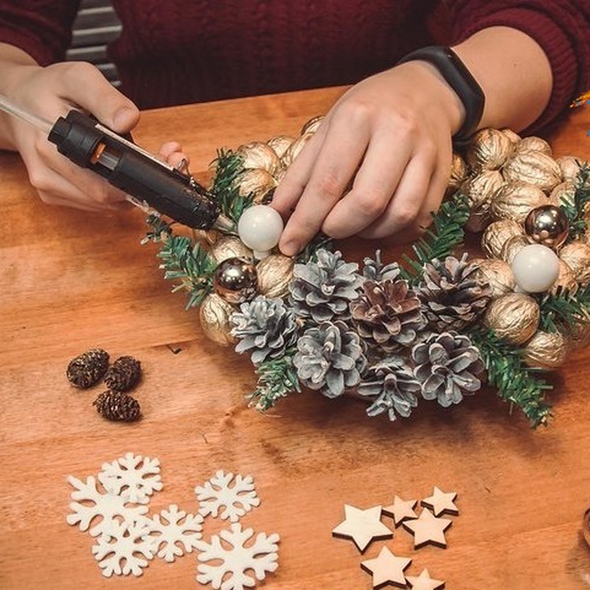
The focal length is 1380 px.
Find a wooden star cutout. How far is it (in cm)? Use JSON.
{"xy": [362, 526], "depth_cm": 73.2}
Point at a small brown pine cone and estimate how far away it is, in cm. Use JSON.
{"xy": [452, 293], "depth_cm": 76.1}
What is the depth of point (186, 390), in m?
0.81
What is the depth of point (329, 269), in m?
0.77
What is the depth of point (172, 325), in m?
0.84
